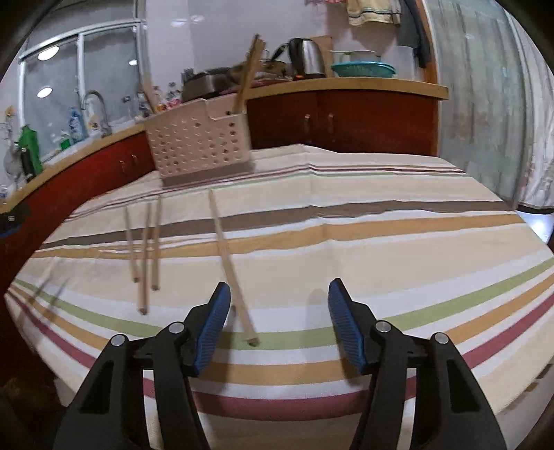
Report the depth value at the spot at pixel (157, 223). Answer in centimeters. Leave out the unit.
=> 24.8
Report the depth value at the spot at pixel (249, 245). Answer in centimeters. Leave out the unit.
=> 18.6
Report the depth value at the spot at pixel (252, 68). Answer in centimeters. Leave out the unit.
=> 23.4
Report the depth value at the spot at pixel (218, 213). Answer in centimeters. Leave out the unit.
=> 24.6
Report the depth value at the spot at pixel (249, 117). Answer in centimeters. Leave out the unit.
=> 75.4
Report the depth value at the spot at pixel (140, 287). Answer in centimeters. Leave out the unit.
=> 15.5
